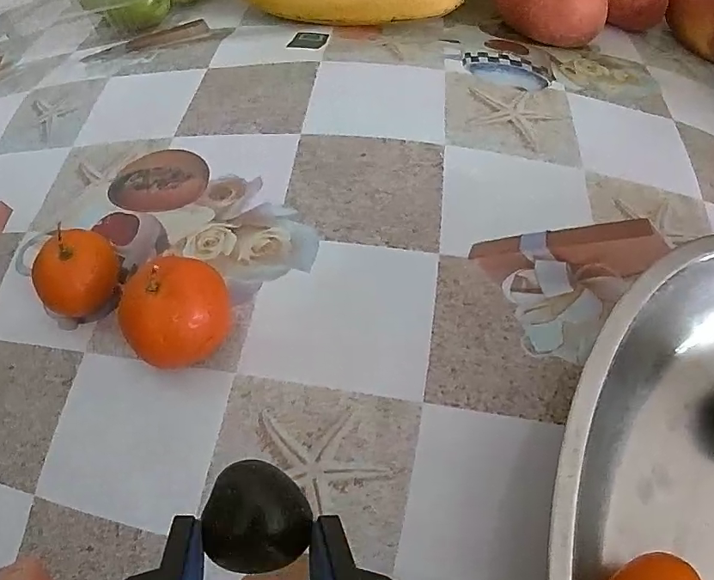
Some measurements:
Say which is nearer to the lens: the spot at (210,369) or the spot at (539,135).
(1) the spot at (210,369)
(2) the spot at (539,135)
1

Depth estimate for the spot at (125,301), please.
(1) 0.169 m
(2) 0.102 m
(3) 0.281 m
1

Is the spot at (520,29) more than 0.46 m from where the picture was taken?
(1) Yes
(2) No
2

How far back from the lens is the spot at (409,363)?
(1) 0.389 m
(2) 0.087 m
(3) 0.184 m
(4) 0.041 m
3

